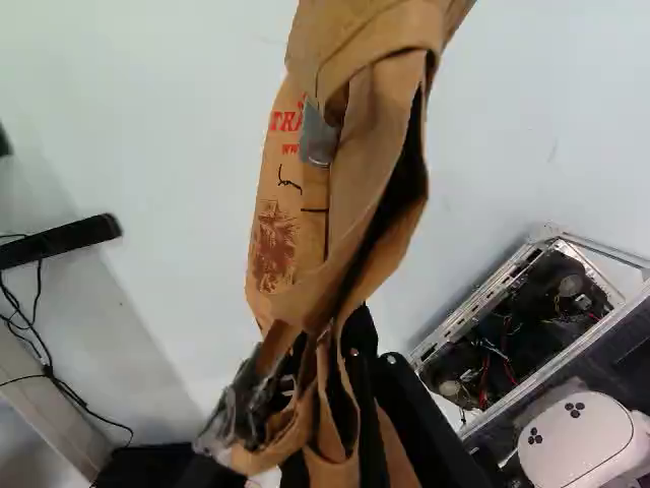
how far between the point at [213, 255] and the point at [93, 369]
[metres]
It comes to 0.677 m.

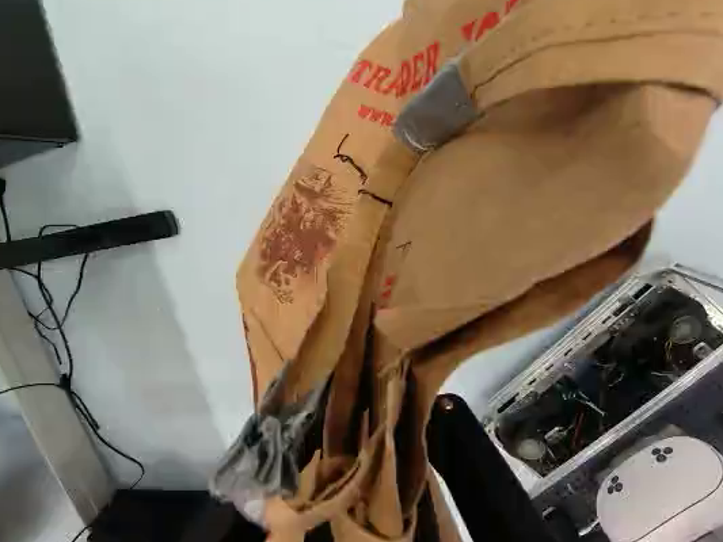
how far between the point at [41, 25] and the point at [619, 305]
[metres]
It comes to 1.433 m.

